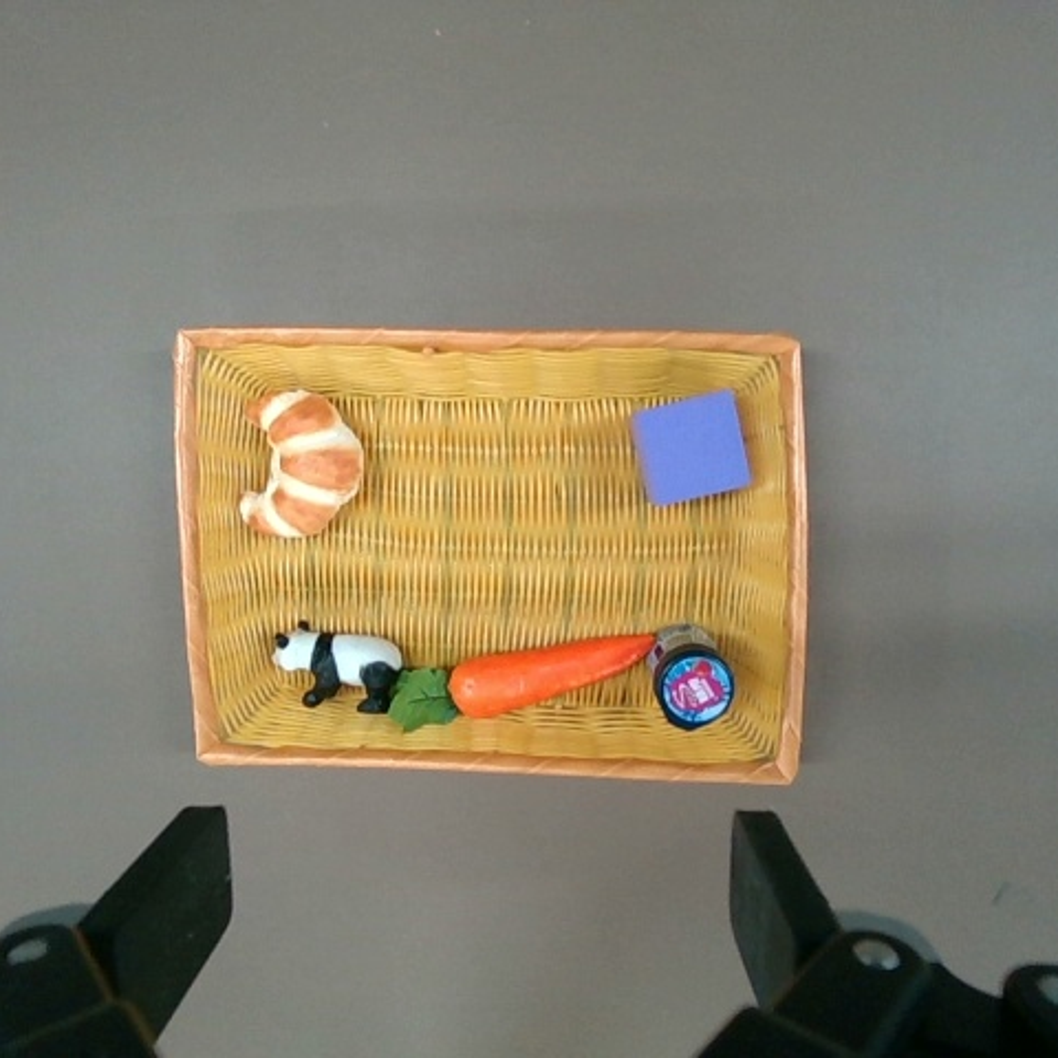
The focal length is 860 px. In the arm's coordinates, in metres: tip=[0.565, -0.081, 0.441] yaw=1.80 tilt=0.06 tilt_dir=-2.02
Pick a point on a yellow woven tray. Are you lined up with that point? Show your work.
Yellow woven tray: pixel (499, 530)
Spot straight below the gripper: (551, 596)
Offset right in the image: about -0.035 m
Offset up in the image: about 0.047 m
Image right, in the arm's axes = (cos(yaw), sin(yaw)) = (cos(1.80), sin(1.80)) = (-0.227, 0.974)
Image up, in the arm's axes = (-sin(yaw), cos(yaw)) = (-0.974, -0.227)
Move = offset right * image right + offset up * image up = -0.035 * (-0.227, 0.974) + 0.047 * (-0.974, -0.227) = (-0.038, -0.045) m
Goal = tip + move = (0.565, -0.081) + (-0.038, -0.045) = (0.527, -0.126) m
Distance to move = sqrt((-0.038)^2 + (-0.045)^2) = 0.059 m
Lined up (within 0.02 m)? 0.059 >= 0.02, so no
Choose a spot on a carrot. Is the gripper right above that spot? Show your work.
Carrot: pixel (490, 684)
Spot straight below the gripper: (551, 596)
Offset right in the image: about -0.041 m
Offset up in the image: about -0.056 m
Image right, in the arm's axes = (cos(yaw), sin(yaw)) = (cos(1.80), sin(1.80)) = (-0.227, 0.974)
Image up, in the arm's axes = (-sin(yaw), cos(yaw)) = (-0.974, -0.227)
Move = offset right * image right + offset up * image up = -0.041 * (-0.227, 0.974) + (-0.056) * (-0.974, -0.227) = (0.064, -0.027) m
Goal = tip + move = (0.565, -0.081) + (0.064, -0.027) = (0.629, -0.108) m
Distance to move = sqrt(0.064^2 + (-0.027)^2) = 0.069 m
Lined up (within 0.02 m)? 0.069 >= 0.02, so no
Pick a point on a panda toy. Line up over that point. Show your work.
Panda toy: pixel (366, 662)
Spot straight below the gripper: (551, 596)
Offset right in the image: about -0.124 m
Offset up in the image: about -0.040 m
Image right, in the arm's axes = (cos(yaw), sin(yaw)) = (cos(1.80), sin(1.80)) = (-0.227, 0.974)
Image up, in the arm's axes = (-sin(yaw), cos(yaw)) = (-0.974, -0.227)
Move = offset right * image right + offset up * image up = -0.124 * (-0.227, 0.974) + (-0.040) * (-0.974, -0.227) = (0.067, -0.112) m
Goal = tip + move = (0.565, -0.081) + (0.067, -0.112) = (0.632, -0.193) m
Distance to move = sqrt(0.067^2 + (-0.112)^2) = 0.131 m
Lined up already (within 0.02 m)? 0.131 >= 0.02, so no
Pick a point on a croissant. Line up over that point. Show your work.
Croissant: pixel (318, 457)
Spot straight below the gripper: (551, 596)
Offset right in the image: about -0.148 m
Offset up in the image: about 0.098 m
Image right, in the arm's axes = (cos(yaw), sin(yaw)) = (cos(1.80), sin(1.80)) = (-0.227, 0.974)
Image up, in the arm's axes = (-sin(yaw), cos(yaw)) = (-0.974, -0.227)
Move = offset right * image right + offset up * image up = -0.148 * (-0.227, 0.974) + 0.098 * (-0.974, -0.227) = (-0.062, -0.166) m
Goal = tip + move = (0.565, -0.081) + (-0.062, -0.166) = (0.503, -0.247) m
Distance to move = sqrt((-0.062)^2 + (-0.166)^2) = 0.177 m
Lined up already (within 0.02 m)? 0.177 >= 0.02, so no
